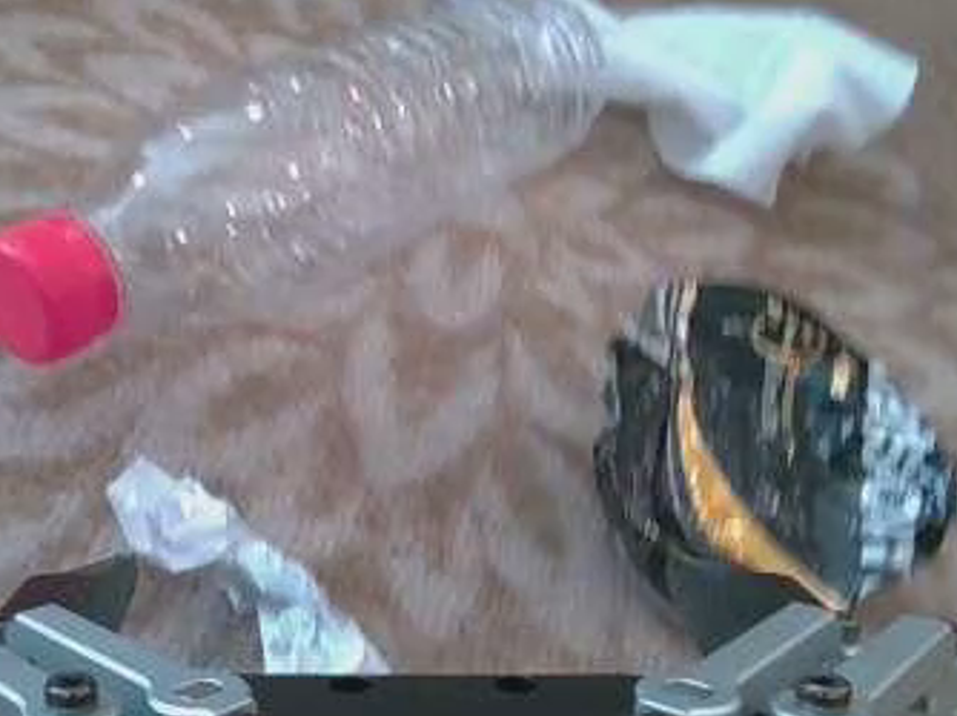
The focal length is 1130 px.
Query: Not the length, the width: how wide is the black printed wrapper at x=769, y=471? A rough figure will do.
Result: About 0.08 m.
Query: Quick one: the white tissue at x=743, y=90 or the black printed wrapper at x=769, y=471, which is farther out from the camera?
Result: The white tissue.
